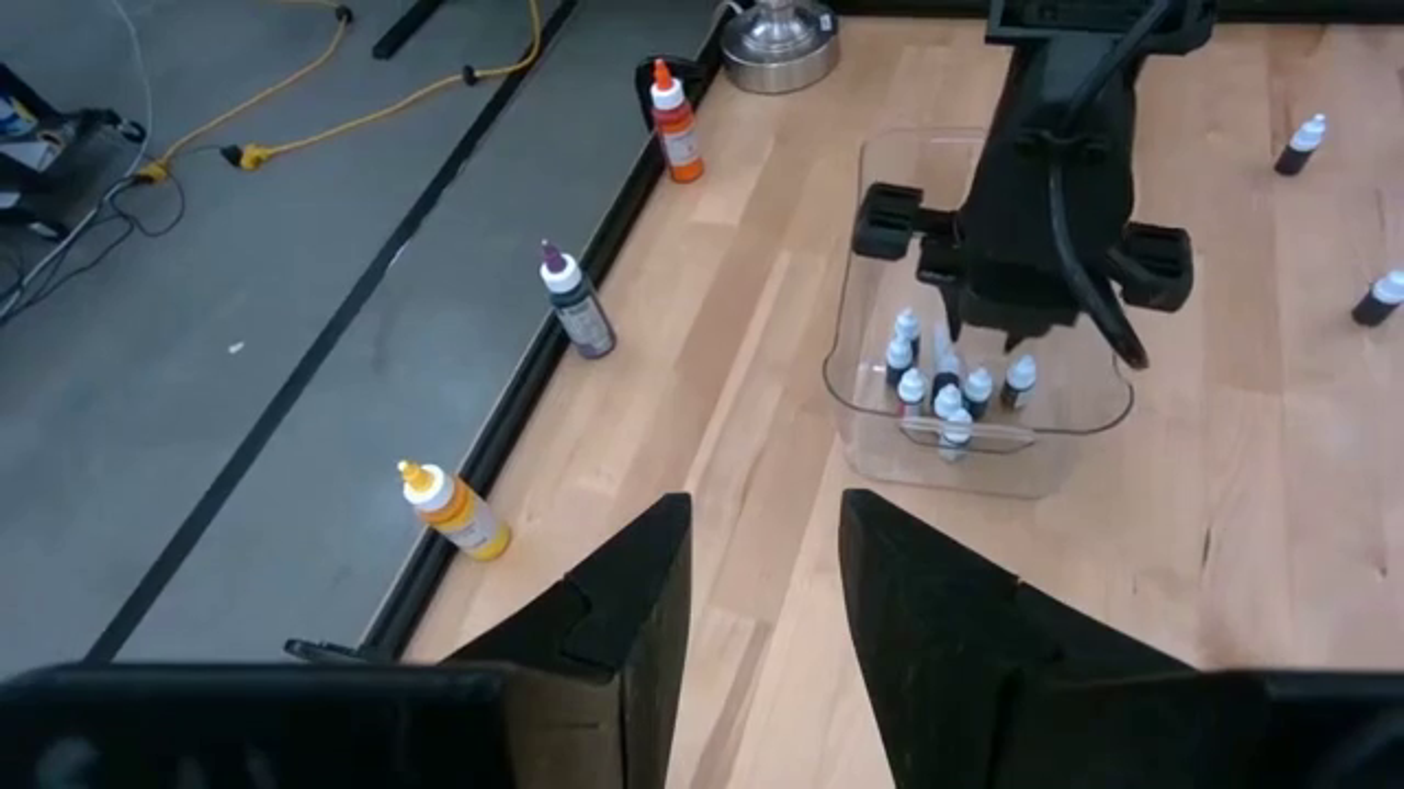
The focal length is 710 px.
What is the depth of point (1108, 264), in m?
0.37
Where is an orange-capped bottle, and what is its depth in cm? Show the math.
Pixel: (674, 123)
Edges: (659, 59), (689, 180)
Size in pixels = √((689 - 659)² + (180 - 59)²) = 125 px
Physical size ≈ 11.4 cm
Depth = focal length × physical size / size in pixels = 710 × 11.4 / 125 = 64.8 cm
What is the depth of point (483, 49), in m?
2.74
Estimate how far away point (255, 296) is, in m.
2.15
